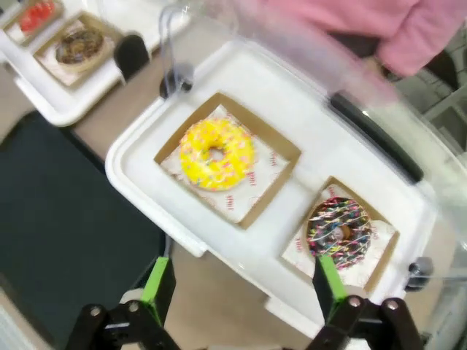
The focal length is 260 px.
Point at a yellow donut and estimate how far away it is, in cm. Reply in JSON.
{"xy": [213, 175], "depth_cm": 30.6}
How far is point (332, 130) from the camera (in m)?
0.376
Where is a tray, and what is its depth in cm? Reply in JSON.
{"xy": [241, 68], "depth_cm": 38.7}
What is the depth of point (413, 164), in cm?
15.7
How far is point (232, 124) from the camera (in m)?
0.325
